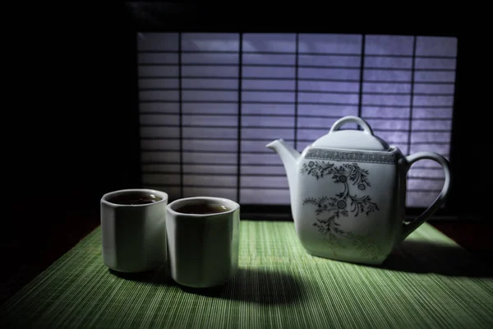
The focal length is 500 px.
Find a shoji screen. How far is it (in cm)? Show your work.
Pixel: (287, 104)
Opposite edges: (140, 117), (453, 92)
Apparent size = √((453 − 140)² + (117 − 92)²) = 314 px
Actual size ≈ 54.3 cm
Depth = focal length × actual size / apparent size = 500 × 54.3 / 314 = 86.5 cm
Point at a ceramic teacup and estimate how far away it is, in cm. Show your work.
Pixel: (203, 240)
Opposite edges: (202, 287), (204, 196)
Apparent size = √((204 − 202)² + (287 − 196)²) = 91 px
Actual size ≈ 8.3 cm
Depth = focal length × actual size / apparent size = 500 × 8.3 / 91 = 45.6 cm
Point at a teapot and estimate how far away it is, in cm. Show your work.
Pixel: (352, 193)
Opposite edges: (266, 145), (422, 223)
Apparent size = √((422 − 266)² + (223 − 145)²) = 174 px
Actual size ≈ 18.0 cm
Depth = focal length × actual size / apparent size = 500 × 18.0 / 174 = 51.7 cm
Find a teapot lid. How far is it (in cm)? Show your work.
Pixel: (351, 136)
Opposite edges: (314, 141), (388, 144)
Apparent size = √((388 − 314)² + (144 − 141)²) = 74 px
Actual size ≈ 7.8 cm
Depth = focal length × actual size / apparent size = 500 × 7.8 / 74 = 52.7 cm
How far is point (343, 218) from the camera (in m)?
0.513
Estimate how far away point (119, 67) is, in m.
0.777
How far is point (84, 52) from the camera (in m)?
0.826
